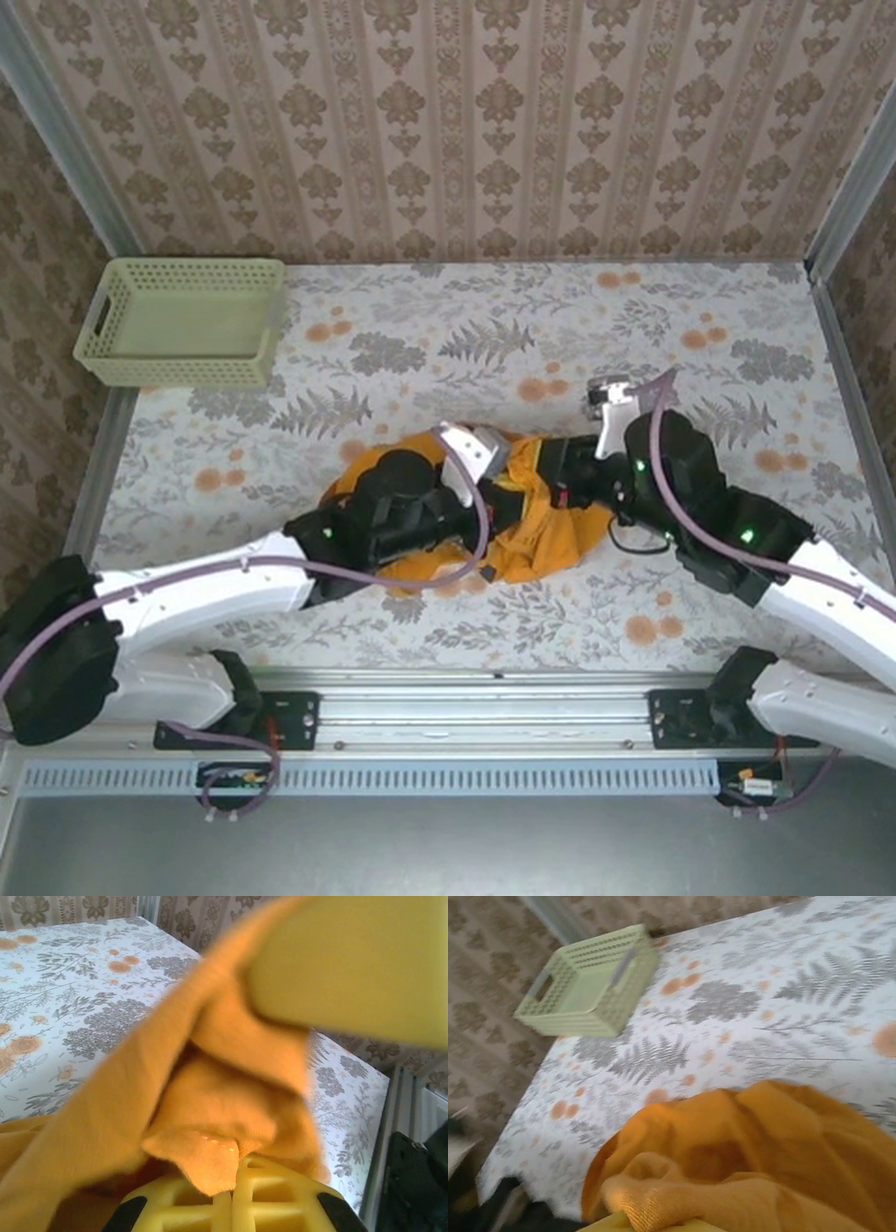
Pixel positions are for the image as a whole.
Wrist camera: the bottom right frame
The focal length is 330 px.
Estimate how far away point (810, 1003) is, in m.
0.41
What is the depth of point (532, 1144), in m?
0.60
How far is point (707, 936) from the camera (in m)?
0.61
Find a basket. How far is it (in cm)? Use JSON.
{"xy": [591, 980], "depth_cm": 78.0}
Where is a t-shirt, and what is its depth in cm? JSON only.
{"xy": [774, 1148], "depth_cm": 30.5}
